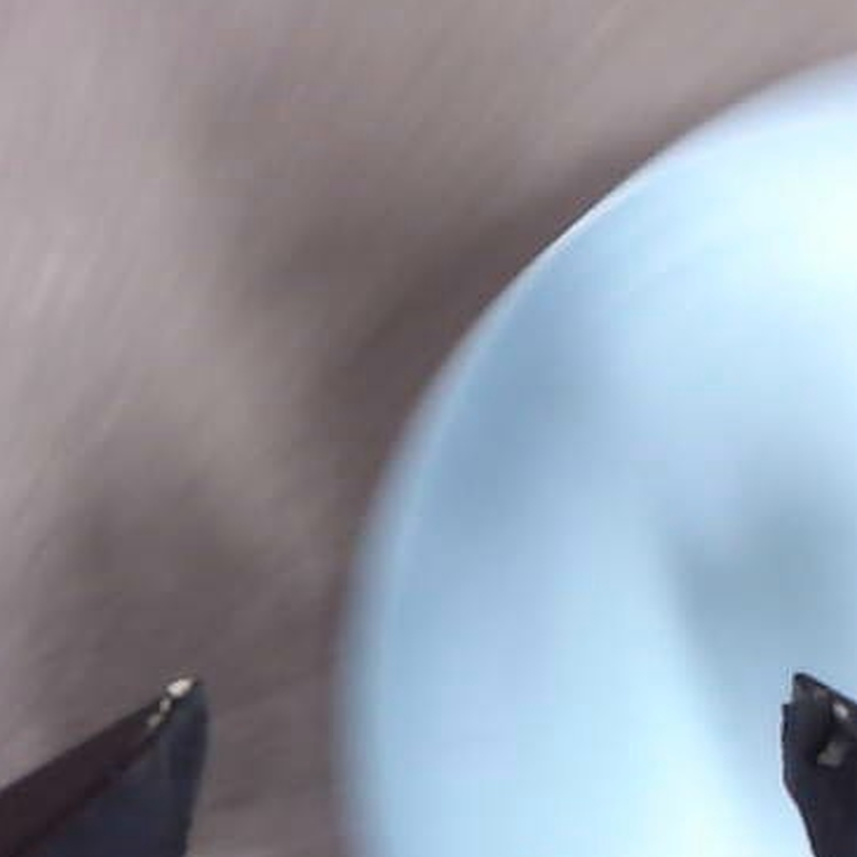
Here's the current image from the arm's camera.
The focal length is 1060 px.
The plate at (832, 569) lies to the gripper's right.
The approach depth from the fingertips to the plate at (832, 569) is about 0.07 m.
